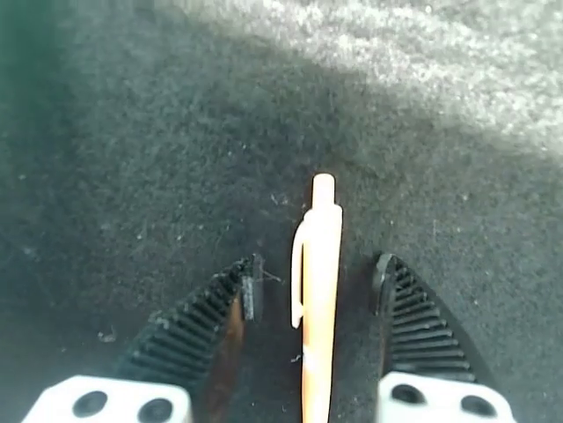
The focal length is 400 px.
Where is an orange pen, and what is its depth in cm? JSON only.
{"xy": [319, 281], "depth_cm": 13.9}
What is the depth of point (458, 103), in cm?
12.1
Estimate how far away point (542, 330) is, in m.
0.154
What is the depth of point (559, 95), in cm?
11.8
